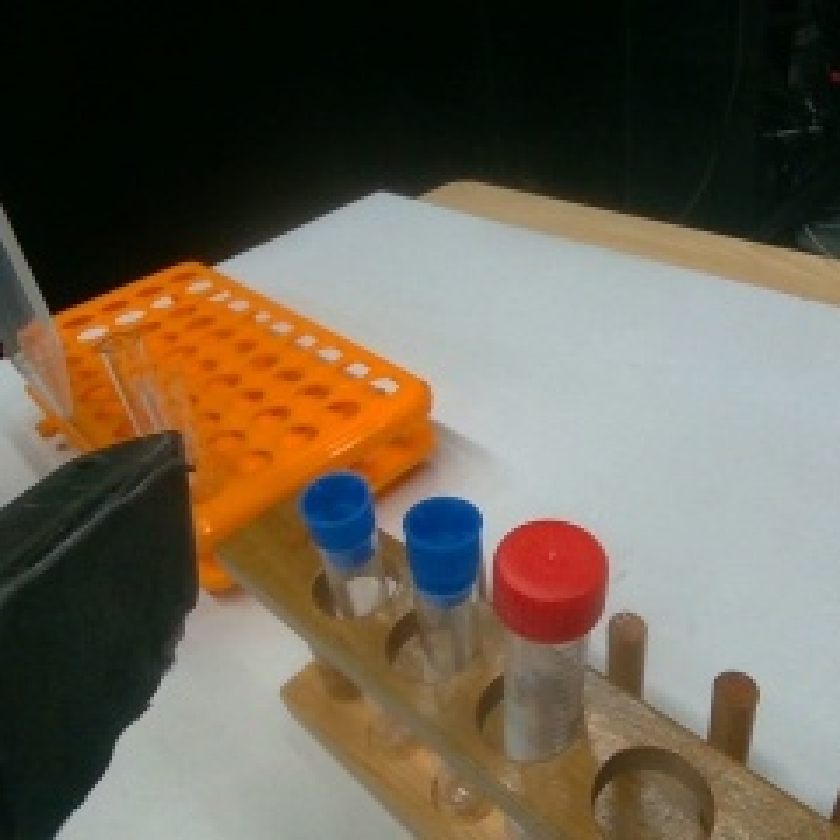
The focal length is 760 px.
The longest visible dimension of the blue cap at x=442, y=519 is 2.1 cm.
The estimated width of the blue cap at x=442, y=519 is 1.5 cm.
